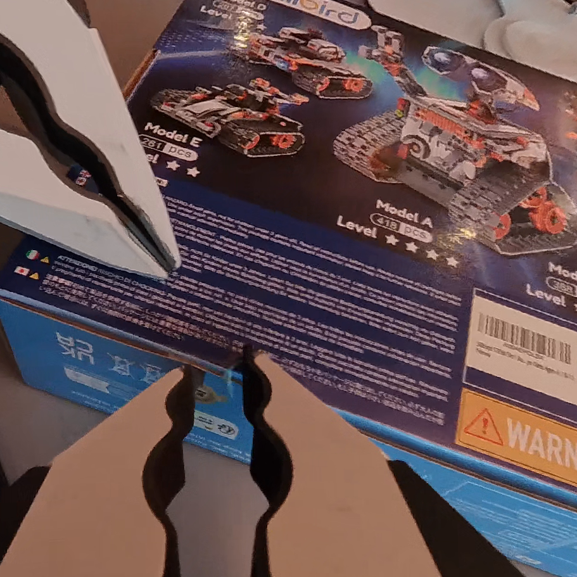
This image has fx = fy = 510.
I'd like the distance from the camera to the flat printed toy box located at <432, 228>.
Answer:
0.209m.
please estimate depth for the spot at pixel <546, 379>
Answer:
0.178m.
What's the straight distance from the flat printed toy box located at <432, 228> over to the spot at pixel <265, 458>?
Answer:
0.134m.
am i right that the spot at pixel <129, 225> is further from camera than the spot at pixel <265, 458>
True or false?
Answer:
True.
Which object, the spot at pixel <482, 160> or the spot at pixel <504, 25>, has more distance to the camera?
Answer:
The spot at pixel <504, 25>.
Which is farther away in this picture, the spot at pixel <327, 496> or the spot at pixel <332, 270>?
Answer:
The spot at pixel <332, 270>.
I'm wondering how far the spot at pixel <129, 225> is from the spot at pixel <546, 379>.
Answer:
0.141m.
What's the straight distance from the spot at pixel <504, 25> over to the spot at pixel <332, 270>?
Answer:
0.332m.
